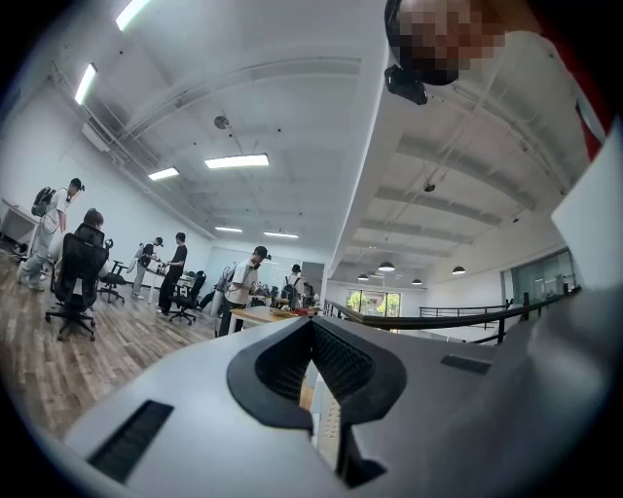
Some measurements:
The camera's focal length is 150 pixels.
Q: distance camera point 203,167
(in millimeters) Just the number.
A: 3285
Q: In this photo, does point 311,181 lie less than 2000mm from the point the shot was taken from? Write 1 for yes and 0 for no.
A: 0
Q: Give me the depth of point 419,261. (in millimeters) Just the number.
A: 6214
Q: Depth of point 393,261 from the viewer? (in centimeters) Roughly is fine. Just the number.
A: 633
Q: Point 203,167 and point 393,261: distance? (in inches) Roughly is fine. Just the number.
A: 316
